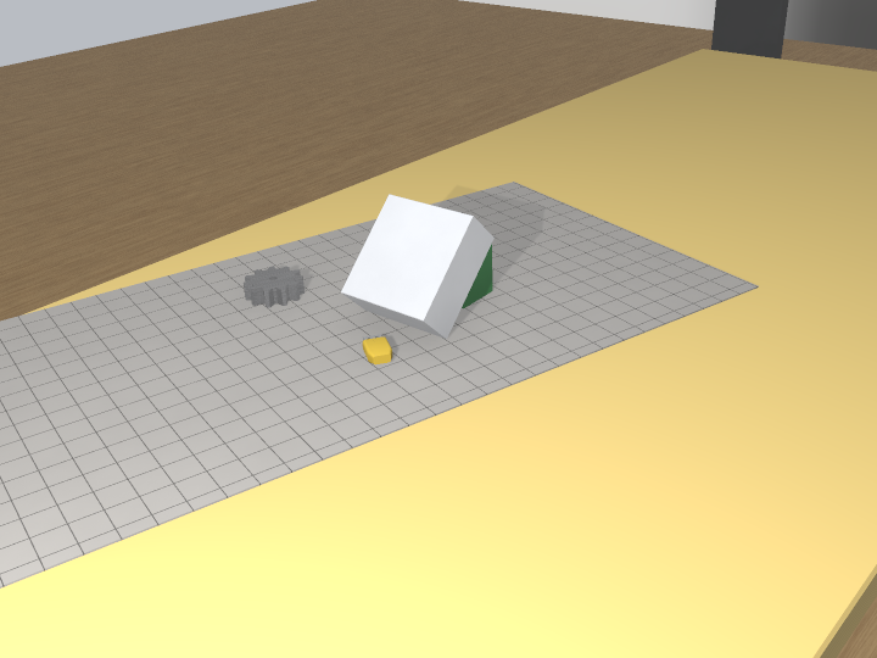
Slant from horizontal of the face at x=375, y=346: 2 degrees
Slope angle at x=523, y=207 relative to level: 0 degrees
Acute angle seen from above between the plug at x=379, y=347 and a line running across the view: 74 degrees
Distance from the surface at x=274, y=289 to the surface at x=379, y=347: 0.132 metres
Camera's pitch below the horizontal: 28 degrees
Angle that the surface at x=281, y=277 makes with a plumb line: 89 degrees
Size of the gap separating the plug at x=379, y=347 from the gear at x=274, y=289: 0.098 metres
